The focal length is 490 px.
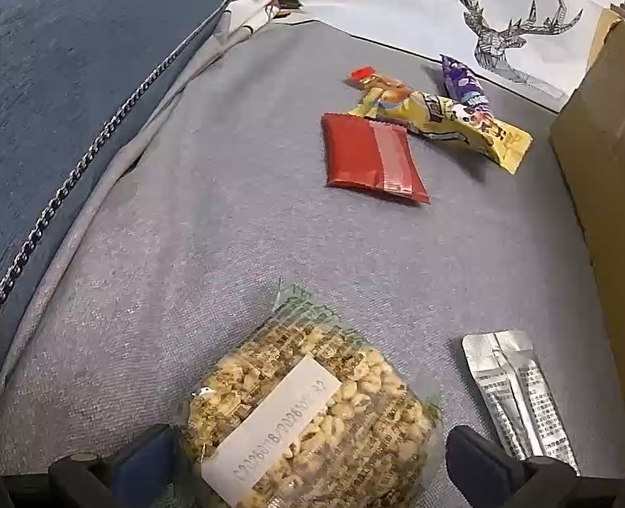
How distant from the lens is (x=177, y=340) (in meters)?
0.176

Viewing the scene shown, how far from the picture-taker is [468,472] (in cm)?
11.2

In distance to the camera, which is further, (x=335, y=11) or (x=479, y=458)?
(x=335, y=11)

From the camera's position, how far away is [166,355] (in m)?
0.170

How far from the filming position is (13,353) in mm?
144

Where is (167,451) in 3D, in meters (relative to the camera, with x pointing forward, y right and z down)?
(0.118, -0.039, 0.052)

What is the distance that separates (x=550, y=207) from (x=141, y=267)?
0.270 metres

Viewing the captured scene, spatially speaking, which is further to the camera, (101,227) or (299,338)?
(101,227)

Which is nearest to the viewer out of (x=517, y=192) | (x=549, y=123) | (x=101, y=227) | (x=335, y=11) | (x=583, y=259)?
(x=101, y=227)

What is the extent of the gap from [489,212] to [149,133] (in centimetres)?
20.4

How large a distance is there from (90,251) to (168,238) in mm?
36

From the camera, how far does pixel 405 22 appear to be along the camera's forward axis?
0.477m

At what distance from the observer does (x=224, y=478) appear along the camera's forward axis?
11.7 centimetres

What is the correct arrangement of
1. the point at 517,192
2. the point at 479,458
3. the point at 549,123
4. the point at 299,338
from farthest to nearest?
the point at 549,123 → the point at 517,192 → the point at 299,338 → the point at 479,458

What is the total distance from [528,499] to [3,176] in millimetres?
161

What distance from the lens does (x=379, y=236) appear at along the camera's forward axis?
0.802ft

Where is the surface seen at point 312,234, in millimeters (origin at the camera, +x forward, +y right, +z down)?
(235, 0, -9)

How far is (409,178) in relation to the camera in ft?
0.879

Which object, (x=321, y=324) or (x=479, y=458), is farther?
(x=321, y=324)

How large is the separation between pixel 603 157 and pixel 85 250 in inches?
12.72

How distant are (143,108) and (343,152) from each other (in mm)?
116

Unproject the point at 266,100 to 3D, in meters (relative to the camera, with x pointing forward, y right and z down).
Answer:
(0.312, -0.030, -0.103)

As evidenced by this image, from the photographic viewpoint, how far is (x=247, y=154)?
0.877 feet
